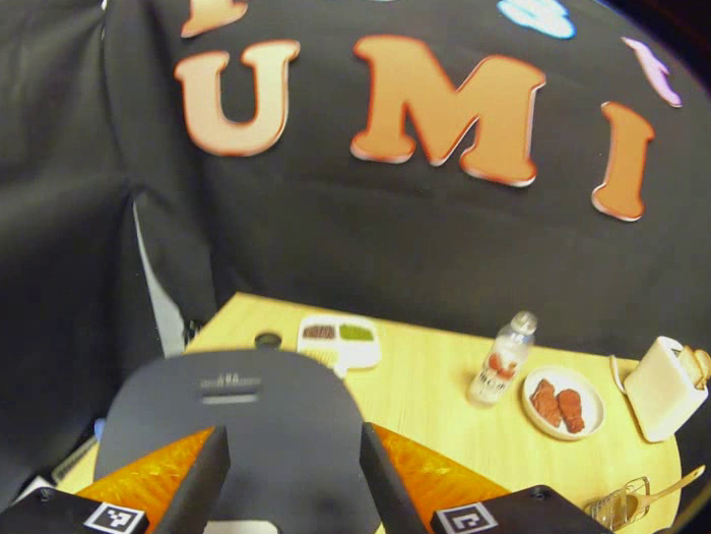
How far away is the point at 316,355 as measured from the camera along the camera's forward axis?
1.843 feet

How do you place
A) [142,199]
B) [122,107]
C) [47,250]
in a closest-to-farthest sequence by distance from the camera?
1. [47,250]
2. [122,107]
3. [142,199]

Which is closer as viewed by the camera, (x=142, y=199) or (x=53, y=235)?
(x=53, y=235)

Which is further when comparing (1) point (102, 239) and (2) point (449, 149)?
(1) point (102, 239)

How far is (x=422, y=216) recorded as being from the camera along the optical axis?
60.6 cm

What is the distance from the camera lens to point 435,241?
61.8cm

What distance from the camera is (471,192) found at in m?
0.556

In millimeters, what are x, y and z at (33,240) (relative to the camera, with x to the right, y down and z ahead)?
(-692, -96, 449)

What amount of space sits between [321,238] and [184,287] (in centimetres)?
57.6

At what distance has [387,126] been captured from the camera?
0.549 m

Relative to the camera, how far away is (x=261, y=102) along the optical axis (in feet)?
1.900

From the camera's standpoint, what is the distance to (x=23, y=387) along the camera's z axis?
41.2 cm

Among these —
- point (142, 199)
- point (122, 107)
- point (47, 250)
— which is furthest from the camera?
point (142, 199)

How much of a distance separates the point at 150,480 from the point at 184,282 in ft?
3.303

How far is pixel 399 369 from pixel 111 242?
2.726ft

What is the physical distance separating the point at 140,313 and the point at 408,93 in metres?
1.051

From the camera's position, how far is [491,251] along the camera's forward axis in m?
0.582

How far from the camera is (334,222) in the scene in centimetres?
67.0

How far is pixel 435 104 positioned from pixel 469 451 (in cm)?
63.5

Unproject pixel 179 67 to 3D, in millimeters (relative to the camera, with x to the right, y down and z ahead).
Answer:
(-379, -571, 564)

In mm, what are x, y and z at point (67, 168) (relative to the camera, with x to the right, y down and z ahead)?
(-668, -306, 524)

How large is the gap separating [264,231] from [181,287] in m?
0.464

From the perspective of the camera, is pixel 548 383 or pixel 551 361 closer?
pixel 548 383
